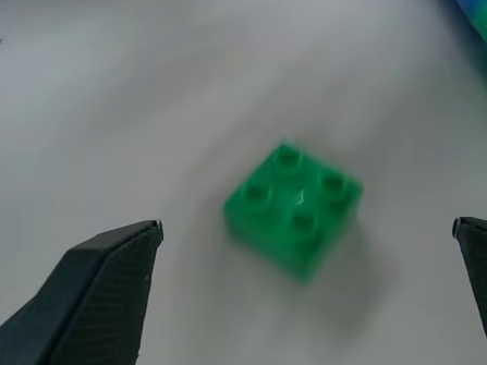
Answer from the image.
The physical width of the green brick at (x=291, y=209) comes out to 3.3 centimeters.
